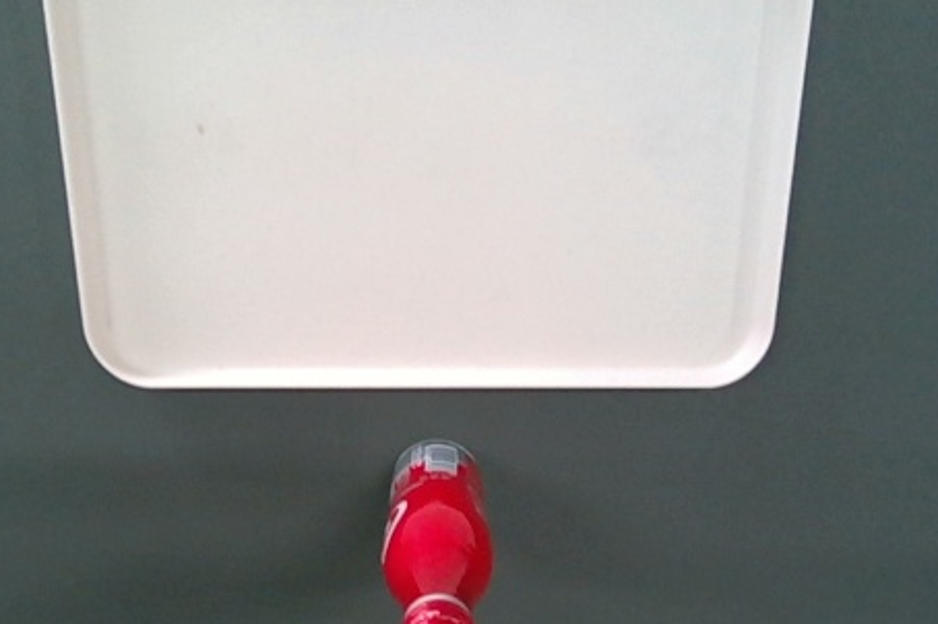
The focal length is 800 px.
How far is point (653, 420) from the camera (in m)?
0.464
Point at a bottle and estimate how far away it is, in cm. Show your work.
Position in the image: (434, 544)
Endpoints: (383, 554), (490, 569)
Span in the image = √((490 − 383)² + (569 − 554)²) = 108 px
True span ≈ 4.8 cm
Distance from the camera = focal length × true span / span in the image = 800 × 4.8 / 108 = 35.6 cm
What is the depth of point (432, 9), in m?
0.399
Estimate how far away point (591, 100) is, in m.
0.413
